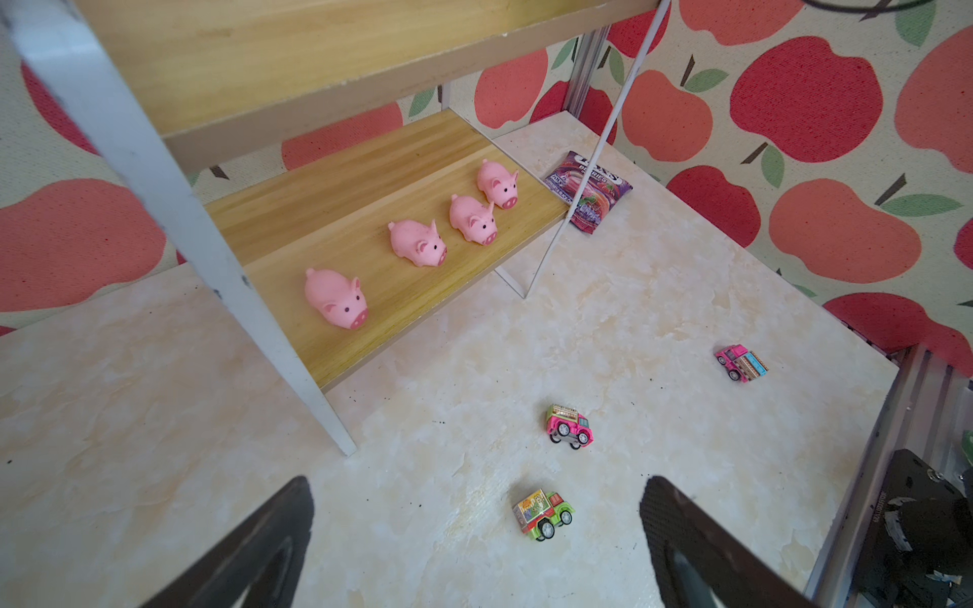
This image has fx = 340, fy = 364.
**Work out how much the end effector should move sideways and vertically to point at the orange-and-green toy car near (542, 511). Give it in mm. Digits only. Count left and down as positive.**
(-64, 232)

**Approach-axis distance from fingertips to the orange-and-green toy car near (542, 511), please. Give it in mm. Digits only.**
143

